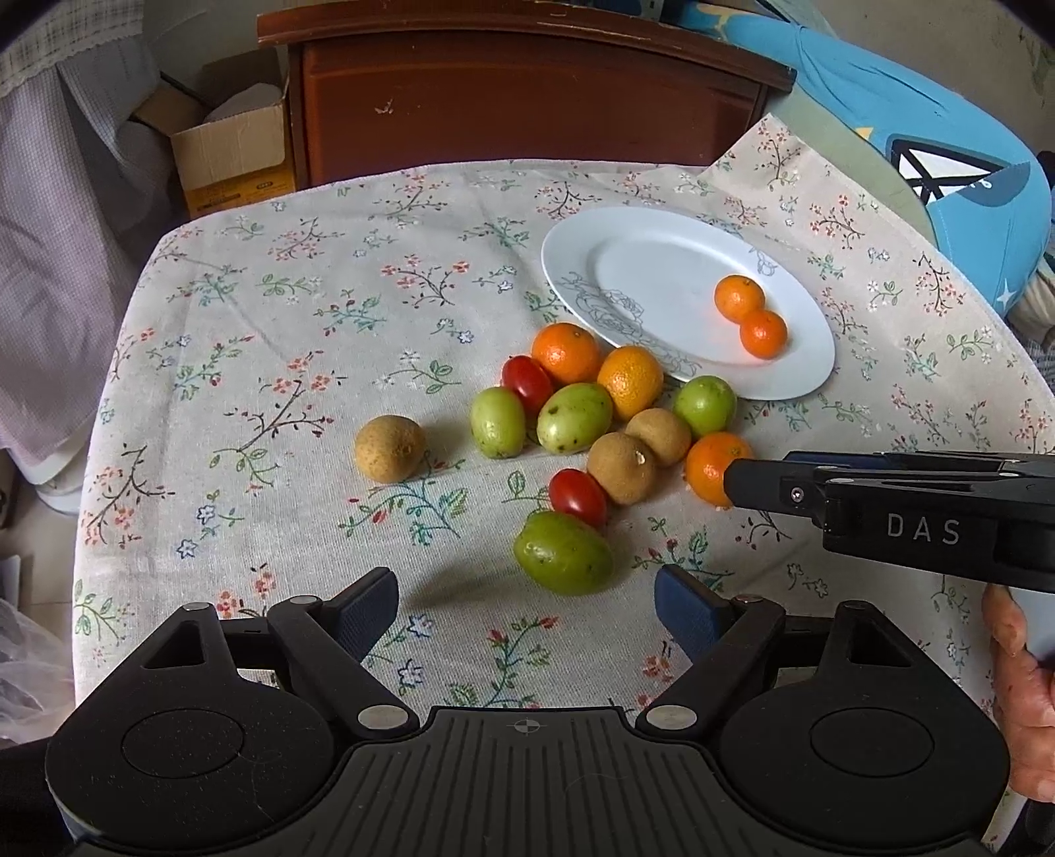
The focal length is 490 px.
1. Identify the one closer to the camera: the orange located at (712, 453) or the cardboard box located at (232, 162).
That's the orange.
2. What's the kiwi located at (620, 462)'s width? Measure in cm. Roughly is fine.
I'd put it at 3 centimeters.
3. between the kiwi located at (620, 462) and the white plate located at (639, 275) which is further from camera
The white plate is further.
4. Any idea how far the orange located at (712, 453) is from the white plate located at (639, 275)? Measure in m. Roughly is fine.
Roughly 0.16 meters.
